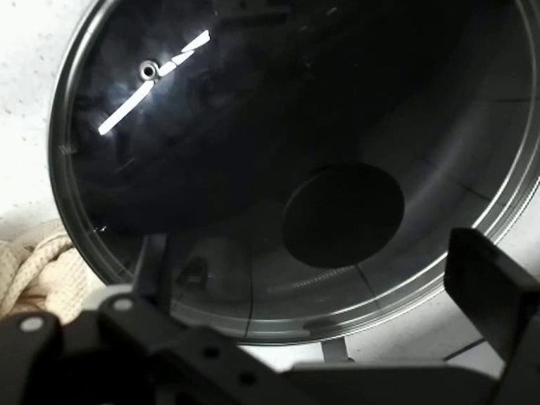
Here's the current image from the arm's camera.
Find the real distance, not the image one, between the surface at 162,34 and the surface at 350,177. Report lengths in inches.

4.3 in

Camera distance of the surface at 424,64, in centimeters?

32.1 cm

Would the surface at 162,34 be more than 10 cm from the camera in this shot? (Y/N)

Y

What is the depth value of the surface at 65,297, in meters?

0.313 m

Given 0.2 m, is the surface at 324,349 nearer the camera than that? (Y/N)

N

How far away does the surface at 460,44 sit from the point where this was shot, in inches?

12.3 in

